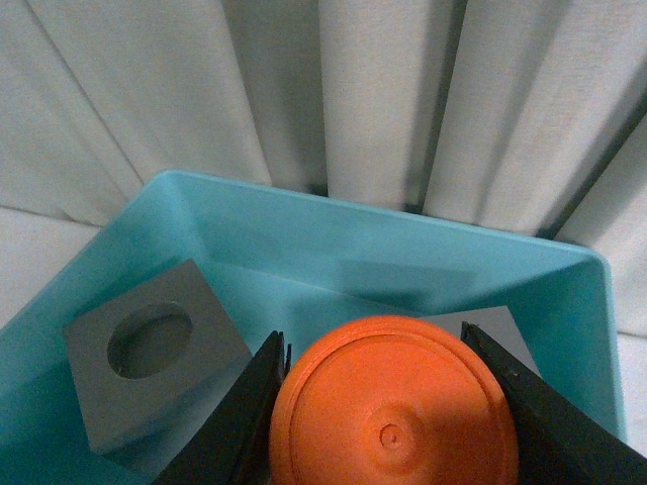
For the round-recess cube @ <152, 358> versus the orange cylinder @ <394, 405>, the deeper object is the round-recess cube.
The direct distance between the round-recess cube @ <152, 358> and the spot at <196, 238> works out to 142 millimeters.
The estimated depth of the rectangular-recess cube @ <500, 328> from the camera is 222 millimeters.
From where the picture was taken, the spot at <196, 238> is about 357 millimeters away.
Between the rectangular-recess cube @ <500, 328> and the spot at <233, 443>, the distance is 194 millimeters.
